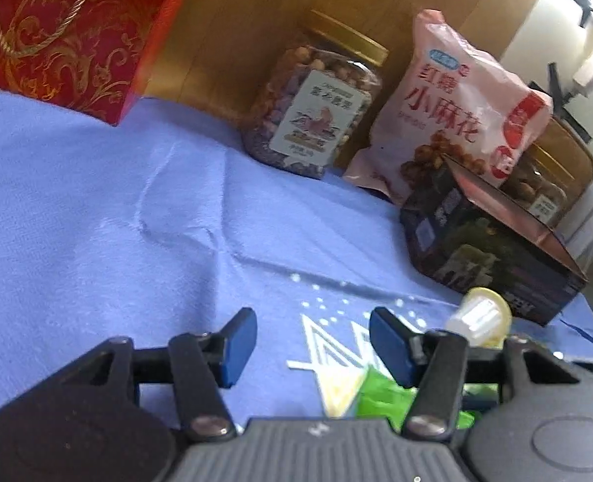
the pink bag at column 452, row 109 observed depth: 369 millimeters
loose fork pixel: Not found
